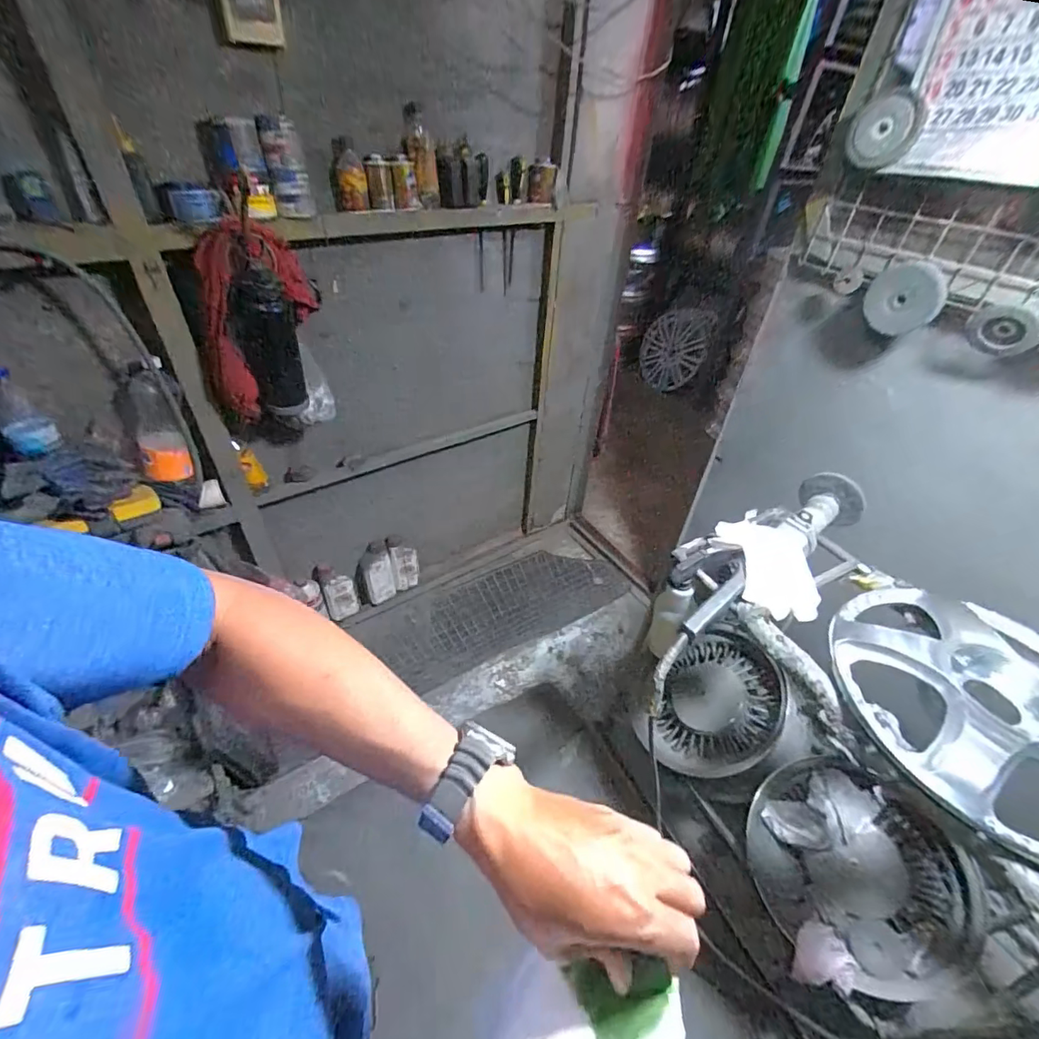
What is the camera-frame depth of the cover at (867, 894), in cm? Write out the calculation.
Edges: (847, 760), (847, 995)
Actual size across the line of sight: about 45.9 cm
Apparent size = 995 - 760 = 235 px
Focal length: about 480 px
Distance from the camera = focal length * actual size / apparent size = 480 * 45.9 / 235 = 93.8 cm
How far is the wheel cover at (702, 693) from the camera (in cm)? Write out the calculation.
Edges: (658, 762), (769, 657)
Actual size across the line of sight: about 36.9 cm
Apparent size = sqrt((769 - 658)^2 + (762 - 657)^2) = 153 px
Distance from the camera = focal length * actual size / apparent size = 480 * 36.9 / 153 = 115.8 cm
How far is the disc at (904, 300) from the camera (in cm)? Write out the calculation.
Edges: (863, 298), (947, 298)
Actual size across the line of sight: about 15.9 cm
Apparent size = 947 - 863 = 84 px
Distance from the camera = focal length * actual size / apparent size = 480 * 15.9 / 84 = 90.9 cm
